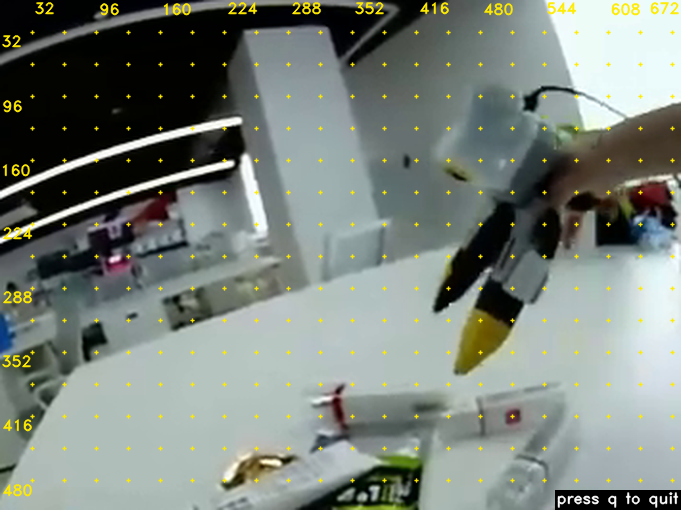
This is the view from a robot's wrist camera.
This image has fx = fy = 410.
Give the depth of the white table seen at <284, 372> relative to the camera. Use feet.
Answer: It's 1.9 ft away.
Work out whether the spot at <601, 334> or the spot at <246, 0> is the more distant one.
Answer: The more distant is the spot at <246, 0>.
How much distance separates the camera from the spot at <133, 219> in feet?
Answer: About 15.8 ft from the camera.
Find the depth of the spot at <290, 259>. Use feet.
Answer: It's roughly 9.9 ft from the lens.
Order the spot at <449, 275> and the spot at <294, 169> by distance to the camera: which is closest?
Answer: Looks like the spot at <449, 275>.
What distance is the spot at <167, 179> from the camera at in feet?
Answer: Roughly 16.8 ft from the viewpoint.
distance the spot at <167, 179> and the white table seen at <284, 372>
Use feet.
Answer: That's roughly 17.1 ft.
